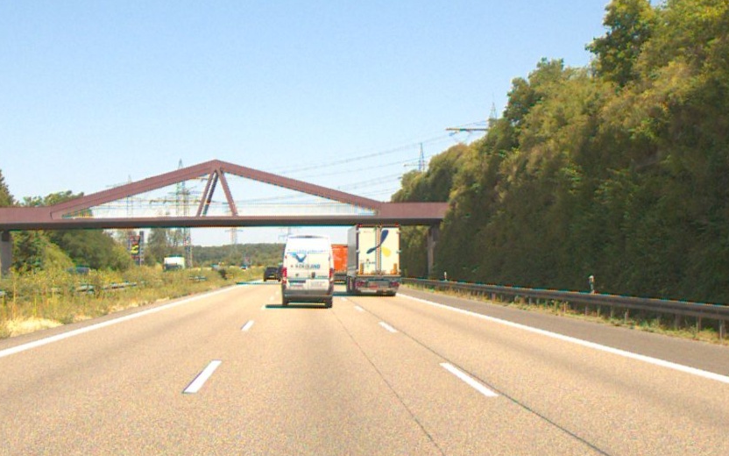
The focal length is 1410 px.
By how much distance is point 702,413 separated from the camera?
50.2 feet

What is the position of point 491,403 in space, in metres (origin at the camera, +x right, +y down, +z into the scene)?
(1.45, 1.93, 16.23)

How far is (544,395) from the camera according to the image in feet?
57.2

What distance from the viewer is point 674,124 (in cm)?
5104

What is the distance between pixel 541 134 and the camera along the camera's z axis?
78.6m

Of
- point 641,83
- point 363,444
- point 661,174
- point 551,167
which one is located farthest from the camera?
point 551,167

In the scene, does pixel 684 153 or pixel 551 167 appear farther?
pixel 551 167

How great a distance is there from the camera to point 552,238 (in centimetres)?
7159

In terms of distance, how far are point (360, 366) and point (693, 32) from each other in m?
30.4

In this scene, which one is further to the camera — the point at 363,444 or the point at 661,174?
the point at 661,174

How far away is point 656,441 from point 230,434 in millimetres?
3863

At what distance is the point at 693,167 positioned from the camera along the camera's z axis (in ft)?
152

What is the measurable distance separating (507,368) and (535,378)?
2258mm

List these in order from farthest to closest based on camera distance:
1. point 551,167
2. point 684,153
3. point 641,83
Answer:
1. point 551,167
2. point 641,83
3. point 684,153

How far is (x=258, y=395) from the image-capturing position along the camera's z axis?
16882mm

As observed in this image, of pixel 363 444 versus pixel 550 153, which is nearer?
pixel 363 444

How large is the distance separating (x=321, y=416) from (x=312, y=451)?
9.20 feet

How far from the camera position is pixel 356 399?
16517 millimetres

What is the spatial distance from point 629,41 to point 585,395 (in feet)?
162

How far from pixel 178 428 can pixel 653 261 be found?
38625 millimetres

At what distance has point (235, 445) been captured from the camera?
1216cm

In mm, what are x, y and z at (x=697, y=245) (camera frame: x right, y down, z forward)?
(10713, 556, 45831)

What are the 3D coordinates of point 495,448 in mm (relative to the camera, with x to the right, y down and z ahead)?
(1122, 1812, 12166)
